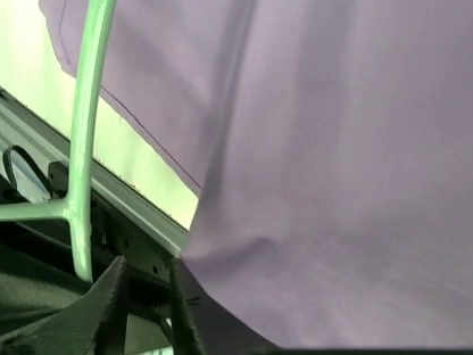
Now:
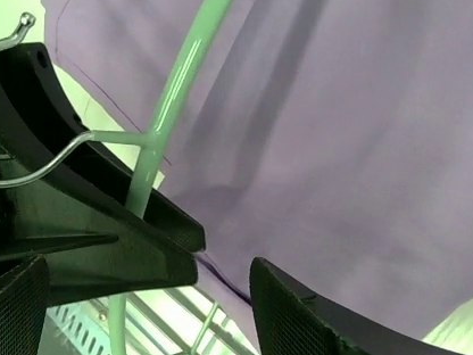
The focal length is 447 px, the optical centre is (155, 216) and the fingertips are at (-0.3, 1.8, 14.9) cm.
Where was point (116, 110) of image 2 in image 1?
[140, 127]
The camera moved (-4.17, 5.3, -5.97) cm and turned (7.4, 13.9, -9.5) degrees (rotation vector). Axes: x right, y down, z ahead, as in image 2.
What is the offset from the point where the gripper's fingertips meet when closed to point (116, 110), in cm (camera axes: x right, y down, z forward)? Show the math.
Same point in image 1: (140, 127)
Lens distortion: small
Corrected for the turn = (140, 127) rotated by (-7.4, -13.9, 9.5) degrees = (41, 173)
Parallax in x = 41 - 116 = -75 px
Pixels from centre = 41 - 155 = -114 px
Depth = (focal length * move right - pixels from centre * move ahead) / parallax = (447 * (-4.17) - (-114) * (-5.97)) / (-75) = (-1863.99 - 680.58) / (-75) = -2544.57 / (-75) = 33.9 cm
Right of the camera = (x - centre x) * depth / focal length = (116 - 155) * 33.9 / 447 = -3.0 cm
Down from the camera = (y - centre y) * depth / focal length = (110 - 216) * 33.9 / 447 = -8.0 cm
From the fingertips = (right, down, depth) - fingertips = (-3.0, -8.0, 33.9) - (-0.3, 1.8, 14.9) = (-2.7, -9.8, 19.0) cm
If I closed now, would that point be between the fingertips? no
